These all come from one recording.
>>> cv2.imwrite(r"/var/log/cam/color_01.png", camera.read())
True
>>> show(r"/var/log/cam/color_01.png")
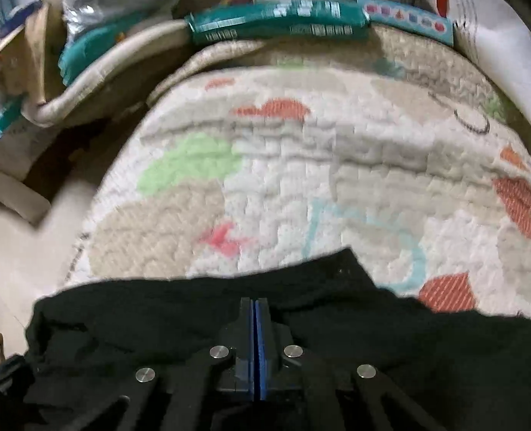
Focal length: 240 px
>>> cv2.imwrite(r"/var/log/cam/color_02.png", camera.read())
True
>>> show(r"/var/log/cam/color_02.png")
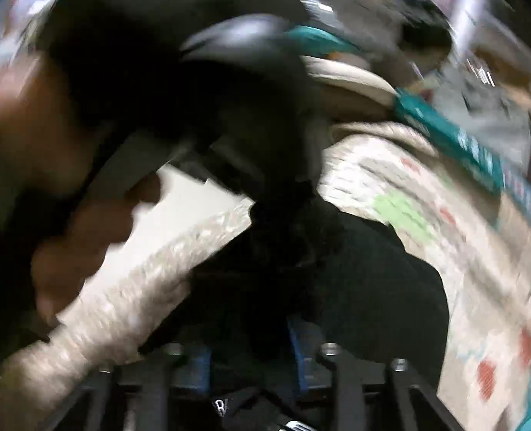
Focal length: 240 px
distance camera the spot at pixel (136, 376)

5.7 cm

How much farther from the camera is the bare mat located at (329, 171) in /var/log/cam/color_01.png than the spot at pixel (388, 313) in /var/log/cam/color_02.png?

7.6 cm

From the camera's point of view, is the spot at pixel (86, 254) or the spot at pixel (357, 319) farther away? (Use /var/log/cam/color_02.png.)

The spot at pixel (357, 319)

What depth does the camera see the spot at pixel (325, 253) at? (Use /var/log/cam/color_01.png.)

15.9 cm

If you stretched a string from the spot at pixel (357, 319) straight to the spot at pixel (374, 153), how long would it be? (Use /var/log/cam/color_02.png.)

35.0 cm

